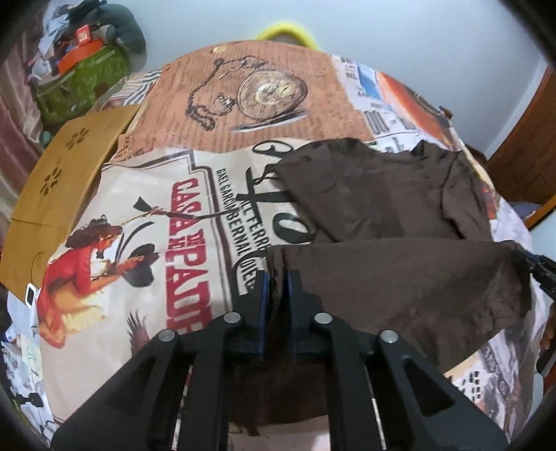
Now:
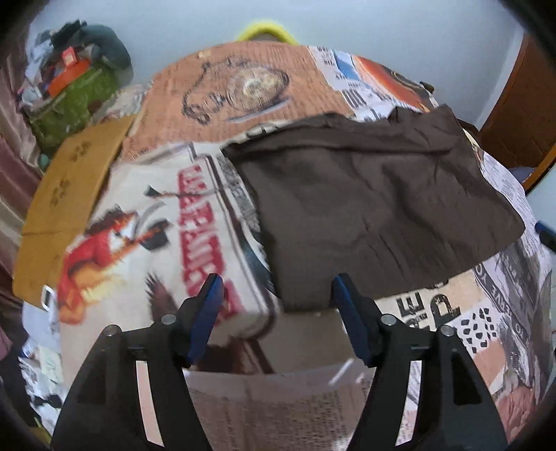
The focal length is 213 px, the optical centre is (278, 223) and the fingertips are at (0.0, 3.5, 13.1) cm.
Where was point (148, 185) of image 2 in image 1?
[138, 196]
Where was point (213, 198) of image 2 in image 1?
[207, 225]
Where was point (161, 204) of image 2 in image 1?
[150, 223]
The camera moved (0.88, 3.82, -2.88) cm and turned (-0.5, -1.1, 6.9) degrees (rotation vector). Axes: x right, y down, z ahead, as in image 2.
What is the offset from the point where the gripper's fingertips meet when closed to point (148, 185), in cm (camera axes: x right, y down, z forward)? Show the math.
In image 1: (138, 196)
Lens distortion: too large to triangulate
Estimated depth ≈ 26.0 cm
Right of the camera ≈ -18.7 cm
Down from the camera ≈ -5.4 cm
Offset = (right, down, depth) - fingertips = (-18.7, -5.4, 26.0) - (0.0, 3.5, 13.1) = (-18.7, -8.9, 12.9) cm
If I closed now, would that point be between the fingertips? no
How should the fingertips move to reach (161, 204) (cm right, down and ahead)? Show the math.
In image 1: (150, 223)
Lens distortion: too large to triangulate
Estimated depth ≈ 23.3 cm
Right of the camera ≈ -14.4 cm
Down from the camera ≈ -2.4 cm
Offset = (right, down, depth) - fingertips = (-14.4, -2.4, 23.3) - (0.0, 3.5, 13.1) = (-14.4, -5.9, 10.2) cm
If I closed now, would that point be between the fingertips? no
